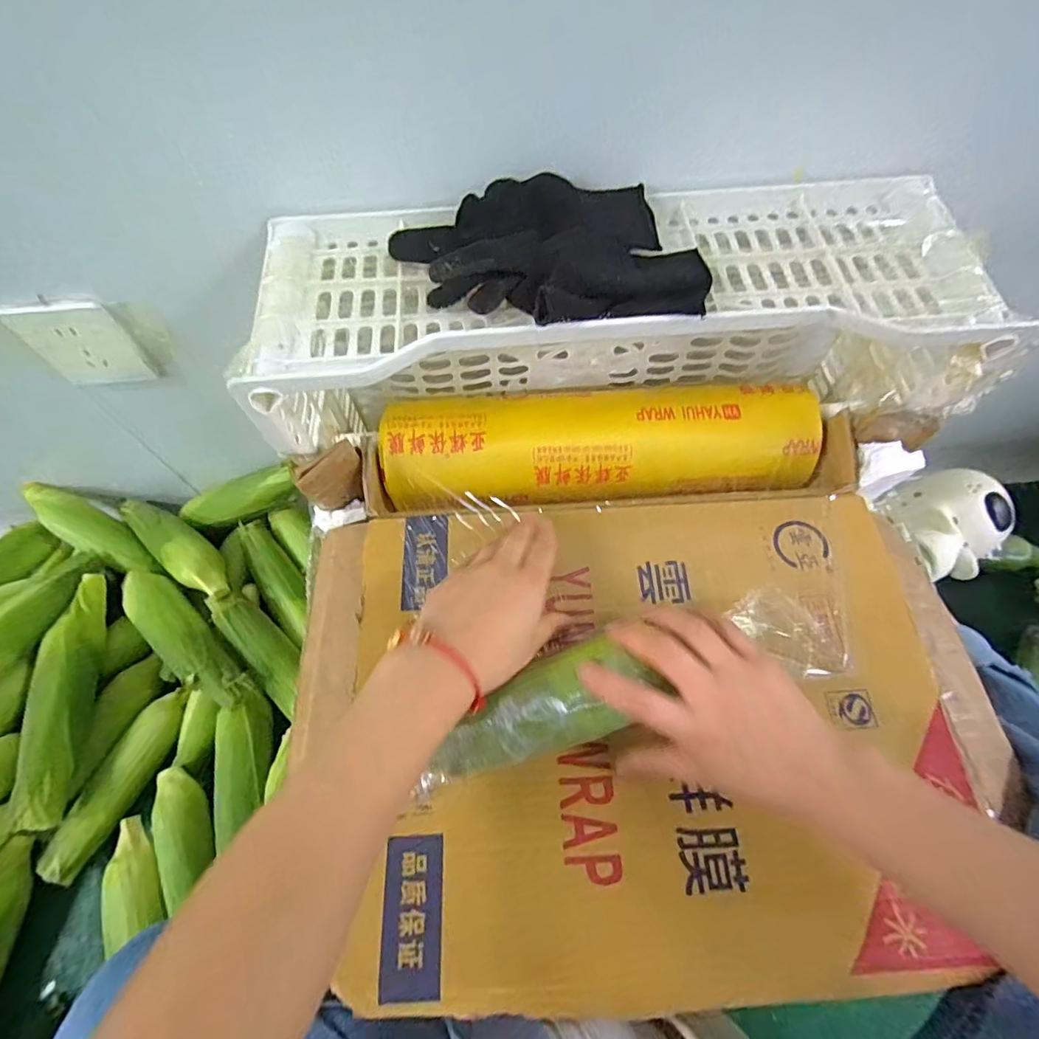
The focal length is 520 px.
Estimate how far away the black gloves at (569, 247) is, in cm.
35.9
